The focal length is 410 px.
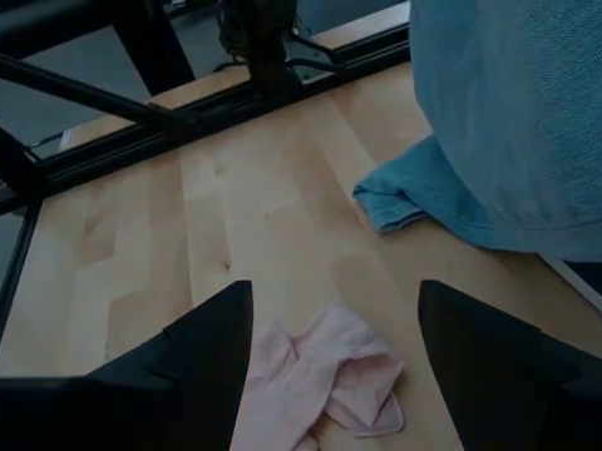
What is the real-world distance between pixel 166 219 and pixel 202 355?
436 mm

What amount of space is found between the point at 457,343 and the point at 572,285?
0.269 meters

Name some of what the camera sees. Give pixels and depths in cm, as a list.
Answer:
- pink garment (325,381): 28.6 cm

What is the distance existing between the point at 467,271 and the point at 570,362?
289 millimetres

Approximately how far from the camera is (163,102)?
0.683 meters

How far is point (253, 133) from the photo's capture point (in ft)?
1.829

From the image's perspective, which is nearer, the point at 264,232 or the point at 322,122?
the point at 264,232

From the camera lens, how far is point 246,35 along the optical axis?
1.609 ft

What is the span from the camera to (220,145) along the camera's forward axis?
0.557m

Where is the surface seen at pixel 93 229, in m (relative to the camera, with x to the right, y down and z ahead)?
(-0.258, 0.005, 0.499)

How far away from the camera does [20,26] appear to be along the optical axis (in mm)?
758

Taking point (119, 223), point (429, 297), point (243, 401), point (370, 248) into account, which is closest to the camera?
point (429, 297)

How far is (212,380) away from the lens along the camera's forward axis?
7.2 centimetres

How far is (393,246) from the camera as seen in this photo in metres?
0.372

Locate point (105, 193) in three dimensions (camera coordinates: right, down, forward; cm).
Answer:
(-26.5, -4.4, 54.7)

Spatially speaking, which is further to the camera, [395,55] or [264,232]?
[395,55]

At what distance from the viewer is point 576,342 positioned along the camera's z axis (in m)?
0.278

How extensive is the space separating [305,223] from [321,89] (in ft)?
0.832
